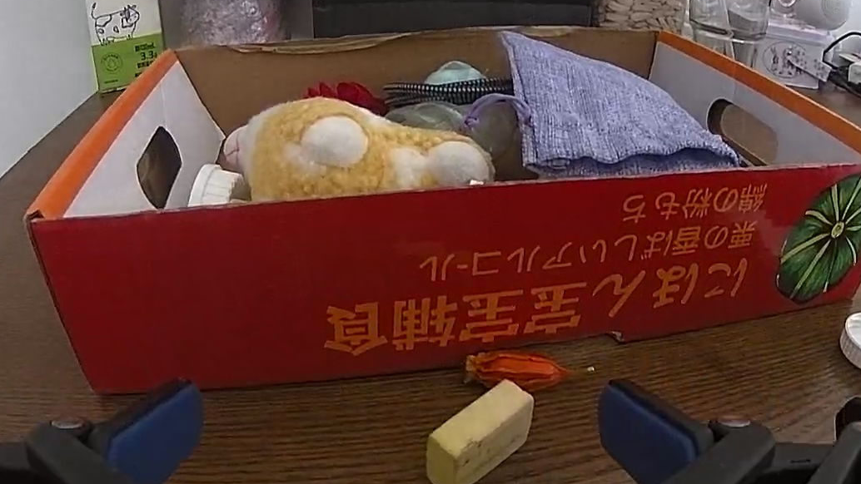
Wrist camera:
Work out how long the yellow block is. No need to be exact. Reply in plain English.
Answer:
At full length, the yellow block measures close to 4 cm.
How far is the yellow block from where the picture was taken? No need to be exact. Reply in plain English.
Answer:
The image puts the yellow block at a depth of 16 cm.
